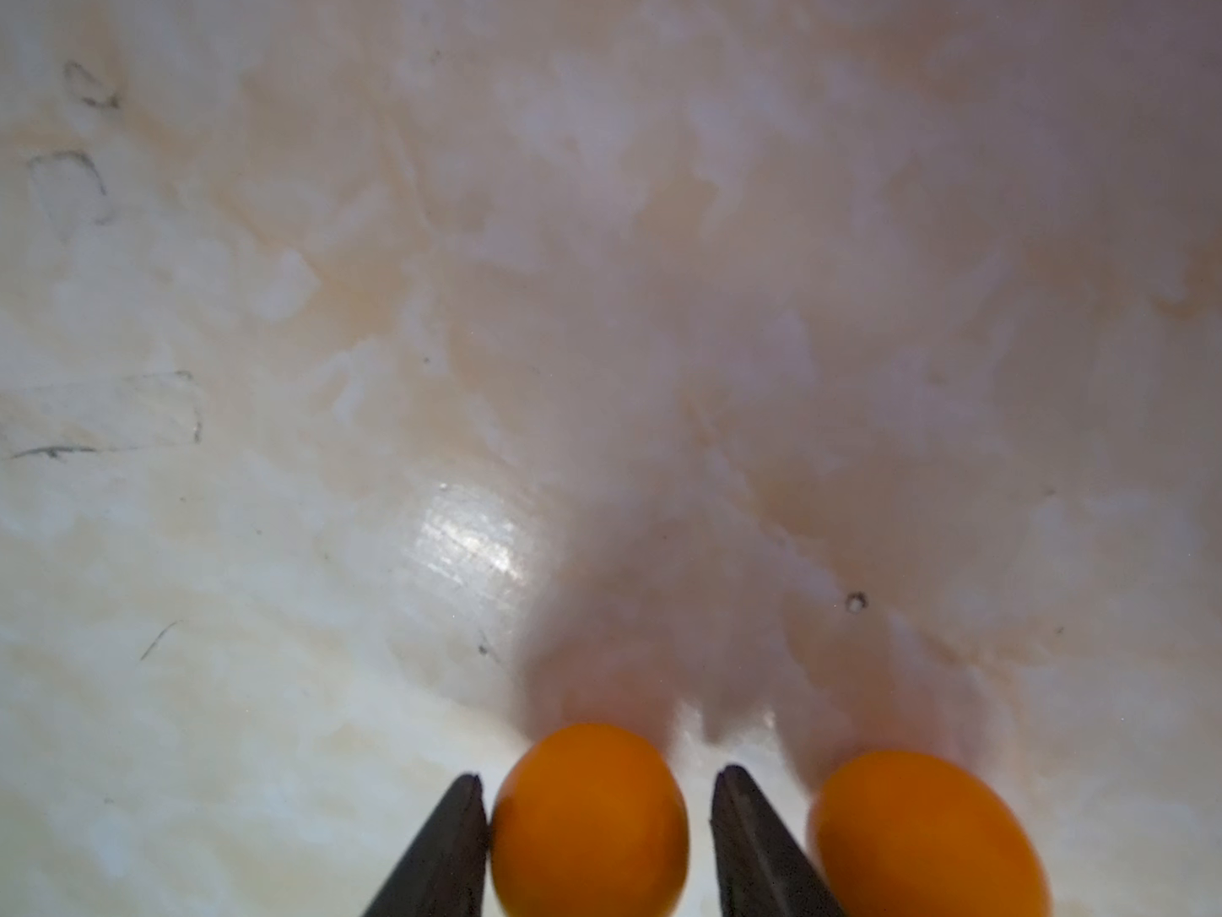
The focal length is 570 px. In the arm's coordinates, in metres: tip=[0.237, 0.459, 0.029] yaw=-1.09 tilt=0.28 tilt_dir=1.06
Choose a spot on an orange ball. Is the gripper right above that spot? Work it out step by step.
Orange ball: pixel (601, 854)
Going straight down, the gripper lands at: (593, 802)
Error right in the image: about 0.003 m
Error up in the image: about 0.004 m
Image right, in the arm's axes = (cos(yaw), sin(yaw)) = (cos(-1.09), sin(-1.09)) = (0.462, -0.887)
Image up, in the arm's axes = (-sin(yaw), cos(yaw)) = (0.887, 0.462)
Move = error right * image right + error up * image up = 0.003 * (0.462, -0.887) + 0.004 * (0.887, 0.462) = (0.005, -0.001) m
New position = tip + move = (0.237, 0.459) + (0.005, -0.001) = (0.242, 0.458) m
Distance to move = sqrt(0.005^2 + (-0.001)^2) = 0.005 m
Lined up (within 0.02 m)? 0.005 < 0.02, so yes
